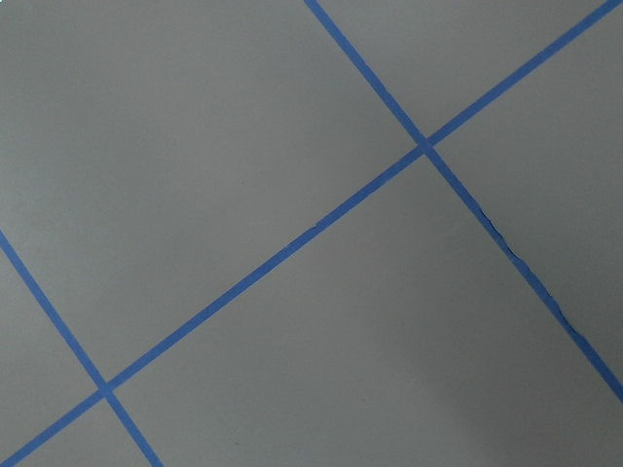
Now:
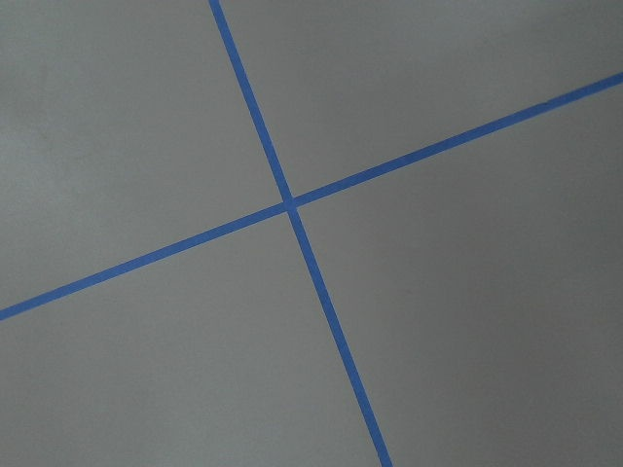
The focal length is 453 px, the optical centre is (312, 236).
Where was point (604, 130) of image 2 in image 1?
[377, 237]
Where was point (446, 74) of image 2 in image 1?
[216, 224]
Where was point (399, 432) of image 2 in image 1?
out of view
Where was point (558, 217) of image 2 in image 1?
[357, 332]
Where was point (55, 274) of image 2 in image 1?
out of view
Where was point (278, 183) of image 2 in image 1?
[91, 370]
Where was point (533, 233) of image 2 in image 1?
[339, 354]
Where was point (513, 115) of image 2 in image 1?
[289, 246]
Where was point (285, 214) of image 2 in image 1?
[103, 402]
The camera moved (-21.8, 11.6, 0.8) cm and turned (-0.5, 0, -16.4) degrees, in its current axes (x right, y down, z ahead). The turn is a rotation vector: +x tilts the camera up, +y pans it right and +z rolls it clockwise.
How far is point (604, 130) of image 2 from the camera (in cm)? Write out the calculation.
Same point in image 1: (377, 237)
Lens distortion: small
Without the rotation = (377, 237) rotated by (0.5, 0, 16.4) degrees = (375, 251)
Shift in x = 375 − 604 = -229 px
Pixels from centre = 375 − 312 = 63 px
Depth = (focal length × move right − pixels from centre × move ahead) ÷ shift = (453 × (-21.8) − 63 × 0.8) ÷ (-229) = (-9875.4 − 50.4) ÷ (-229) = -9925.8 ÷ (-229) = 43.3 cm
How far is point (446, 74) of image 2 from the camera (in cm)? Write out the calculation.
Same point in image 1: (216, 224)
Lens distortion: small
Without the rotation = (216, 224) rotated by (0.5, 0, 16.4) degrees = (224, 193)
Shift in x = 224 − 446 = -222 px
Pixels from centre = 224 − 312 = -88 px
Depth = (focal length × move right − pixels from centre × move ahead) ÷ shift = (453 × (-21.8) − (-88) × 0.8) ÷ (-222) = (-9875.4 − (-70.4)) ÷ (-222) = -9805 ÷ (-222) = 44.2 cm
